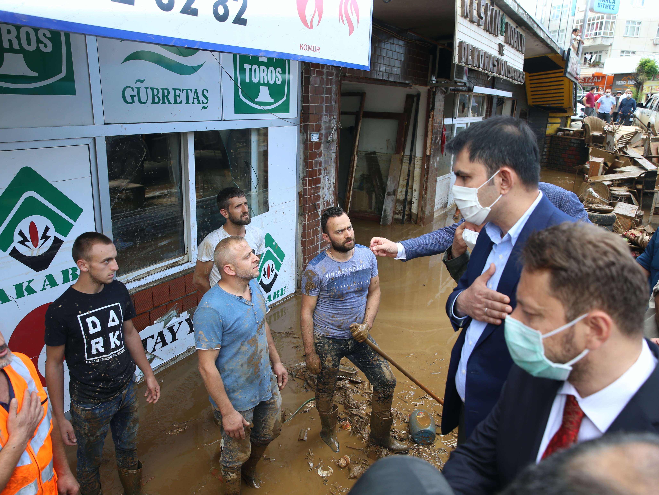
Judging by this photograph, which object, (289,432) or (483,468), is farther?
(289,432)

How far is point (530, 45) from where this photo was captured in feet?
37.8

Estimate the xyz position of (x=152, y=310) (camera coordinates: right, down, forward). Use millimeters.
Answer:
(-1653, 590, 4044)

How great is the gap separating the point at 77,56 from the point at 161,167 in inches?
45.5

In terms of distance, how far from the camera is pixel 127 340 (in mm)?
2847

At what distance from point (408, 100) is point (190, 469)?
7.90m

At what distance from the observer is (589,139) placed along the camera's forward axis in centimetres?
1634

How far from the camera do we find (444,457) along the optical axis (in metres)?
3.42

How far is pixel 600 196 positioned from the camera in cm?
958

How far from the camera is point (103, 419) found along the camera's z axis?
2.61 m

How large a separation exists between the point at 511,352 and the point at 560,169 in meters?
19.0

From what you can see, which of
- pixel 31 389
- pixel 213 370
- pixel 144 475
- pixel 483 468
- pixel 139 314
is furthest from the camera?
pixel 139 314

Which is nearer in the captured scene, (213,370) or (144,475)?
(213,370)

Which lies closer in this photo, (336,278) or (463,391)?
(463,391)

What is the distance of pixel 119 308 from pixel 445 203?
9.36 metres

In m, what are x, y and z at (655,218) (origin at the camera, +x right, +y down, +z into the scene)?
(7.67, -0.67, 10.33)

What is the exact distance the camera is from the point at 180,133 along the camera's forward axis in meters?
4.13

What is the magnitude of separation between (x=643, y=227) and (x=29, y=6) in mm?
9075

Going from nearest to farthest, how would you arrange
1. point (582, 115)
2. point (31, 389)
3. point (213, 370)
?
point (31, 389), point (213, 370), point (582, 115)

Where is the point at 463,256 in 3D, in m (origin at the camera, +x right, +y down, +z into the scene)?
(0.82, 0.05, 2.68)

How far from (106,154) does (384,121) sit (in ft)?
22.8

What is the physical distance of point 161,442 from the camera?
11.3 feet

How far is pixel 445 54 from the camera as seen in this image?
8.62 meters
